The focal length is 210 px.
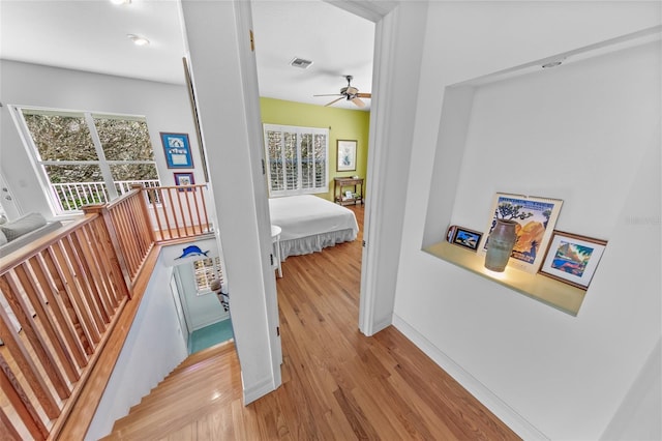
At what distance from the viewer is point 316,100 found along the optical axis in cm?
475

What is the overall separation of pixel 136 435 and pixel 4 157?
14.0 feet

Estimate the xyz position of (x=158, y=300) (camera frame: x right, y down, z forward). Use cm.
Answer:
(-202, 94, 250)

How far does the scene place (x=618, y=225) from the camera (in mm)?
773

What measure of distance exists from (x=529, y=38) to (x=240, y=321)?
188 cm

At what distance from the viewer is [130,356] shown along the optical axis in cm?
161

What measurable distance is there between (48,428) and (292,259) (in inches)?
89.9

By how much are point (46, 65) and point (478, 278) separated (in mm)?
5408

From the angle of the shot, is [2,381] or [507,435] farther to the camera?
[507,435]

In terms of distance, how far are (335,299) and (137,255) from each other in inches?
90.9

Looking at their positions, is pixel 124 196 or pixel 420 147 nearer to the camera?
pixel 420 147

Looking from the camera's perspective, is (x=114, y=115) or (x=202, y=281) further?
(x=202, y=281)

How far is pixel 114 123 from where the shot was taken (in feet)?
12.5

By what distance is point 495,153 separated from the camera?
1.32m

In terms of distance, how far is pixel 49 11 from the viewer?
174 cm

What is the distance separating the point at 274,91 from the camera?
13.4 feet

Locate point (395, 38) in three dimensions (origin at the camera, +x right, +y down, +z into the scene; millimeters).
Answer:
(355, -997, 1170)

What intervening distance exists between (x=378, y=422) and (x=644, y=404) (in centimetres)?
107

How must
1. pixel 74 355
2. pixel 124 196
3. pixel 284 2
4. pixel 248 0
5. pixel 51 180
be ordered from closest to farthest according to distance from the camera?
pixel 248 0, pixel 74 355, pixel 284 2, pixel 124 196, pixel 51 180

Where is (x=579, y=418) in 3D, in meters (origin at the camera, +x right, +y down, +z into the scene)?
(1.09, 0.86, 0.93)

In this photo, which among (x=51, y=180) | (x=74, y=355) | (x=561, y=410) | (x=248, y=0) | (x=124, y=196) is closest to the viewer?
(x=248, y=0)

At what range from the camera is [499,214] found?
1334 mm

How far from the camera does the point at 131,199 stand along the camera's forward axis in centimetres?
255
